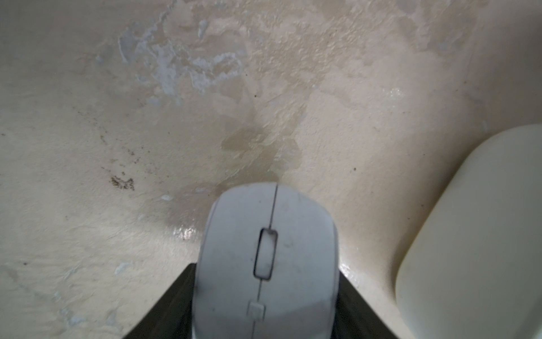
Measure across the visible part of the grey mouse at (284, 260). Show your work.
True span ≈ 5.3 cm
Edge pixels: (198, 260), (338, 260)
Apparent span = 338 - 198 = 140 px
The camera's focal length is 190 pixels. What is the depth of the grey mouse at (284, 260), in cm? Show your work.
Depth = focal length · true span / apparent span = 190 · 5.3 / 140 = 7.2 cm
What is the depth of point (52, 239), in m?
0.110
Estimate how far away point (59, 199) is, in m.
0.107
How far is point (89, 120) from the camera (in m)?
0.102
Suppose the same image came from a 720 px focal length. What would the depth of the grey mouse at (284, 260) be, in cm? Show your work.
Depth = focal length · true span / apparent span = 720 · 5.3 / 140 = 27.3 cm
